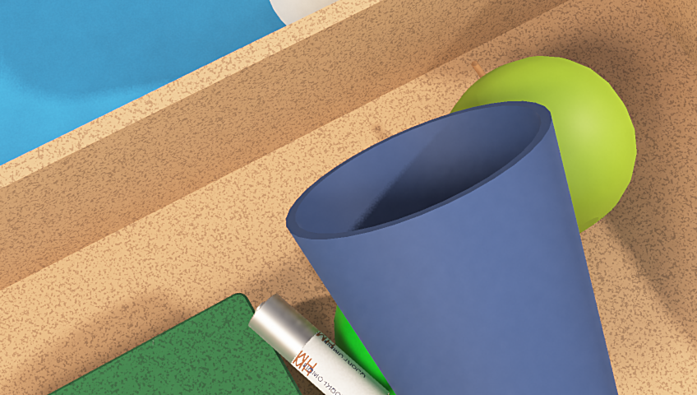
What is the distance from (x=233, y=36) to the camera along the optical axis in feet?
1.547

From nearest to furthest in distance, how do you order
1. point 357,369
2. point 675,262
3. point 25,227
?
1. point 357,369
2. point 25,227
3. point 675,262

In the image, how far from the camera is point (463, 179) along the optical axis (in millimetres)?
352

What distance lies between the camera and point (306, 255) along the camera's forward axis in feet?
1.015

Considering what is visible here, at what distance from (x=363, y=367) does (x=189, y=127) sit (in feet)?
0.338

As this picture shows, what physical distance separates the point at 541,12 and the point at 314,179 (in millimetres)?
119

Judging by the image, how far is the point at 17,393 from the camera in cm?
41.2

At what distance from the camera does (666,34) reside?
46.7 centimetres

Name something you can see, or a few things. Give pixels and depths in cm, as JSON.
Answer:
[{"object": "battery", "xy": [311, 350], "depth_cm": 36.6}]

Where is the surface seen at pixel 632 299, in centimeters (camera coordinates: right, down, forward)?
(10.6, 3.8, 42.4)

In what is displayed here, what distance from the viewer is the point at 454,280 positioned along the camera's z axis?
0.942ft

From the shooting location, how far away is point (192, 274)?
1.407 ft

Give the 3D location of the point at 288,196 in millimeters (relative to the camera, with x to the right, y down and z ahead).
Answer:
(-23, 0, 441)

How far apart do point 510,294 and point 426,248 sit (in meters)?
0.027

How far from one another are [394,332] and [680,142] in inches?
7.80

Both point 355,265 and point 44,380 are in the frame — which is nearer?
point 355,265

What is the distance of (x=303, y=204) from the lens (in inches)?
13.03

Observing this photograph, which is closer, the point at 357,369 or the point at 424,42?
the point at 357,369
